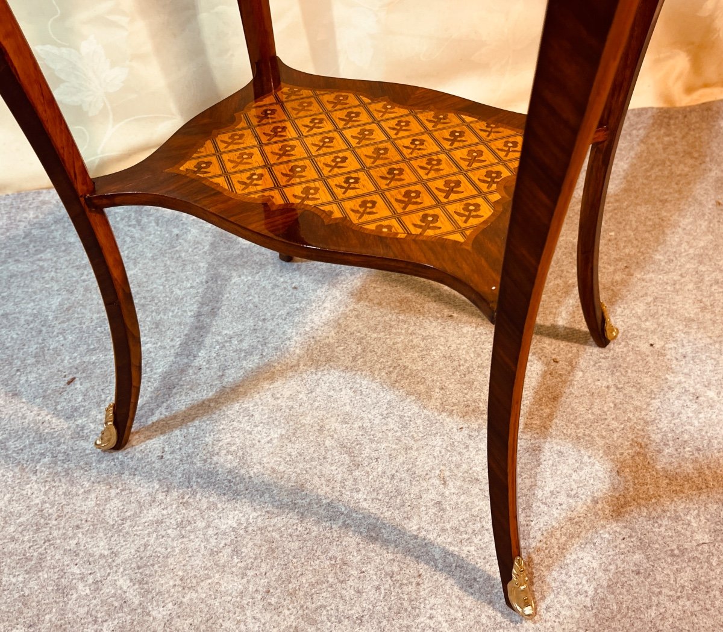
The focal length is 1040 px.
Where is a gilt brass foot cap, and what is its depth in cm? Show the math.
Location: (520, 590)
Edges: (516, 557), (525, 618)
Size in pixels = sqrt((525 - 516)^2 + (618 - 557)^2) = 62 px
True size: about 5.6 cm
Depth = focal length * true size / size in pixels = 1040 * 5.6 / 62 = 93.9 cm
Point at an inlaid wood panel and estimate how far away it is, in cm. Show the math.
Location: (361, 162)
Edges: (170, 168), (511, 177)
Size in pixels = sqrt((511 - 170)^2 + (177 - 168)^2) = 341 px
True size: about 32.0 cm
Depth = focal length * true size / size in pixels = 1040 * 32.0 / 341 = 97.6 cm
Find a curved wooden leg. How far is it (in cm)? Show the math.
Location: (507, 434)
Edges: (507, 281), (507, 602)
Size in pixels = 602 - 281 = 321 px
True size: about 26.6 cm
Depth = focal length * true size / size in pixels = 1040 * 26.6 / 321 = 86.2 cm
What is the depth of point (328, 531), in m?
1.033
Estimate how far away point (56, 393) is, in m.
1.189
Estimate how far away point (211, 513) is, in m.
1.055
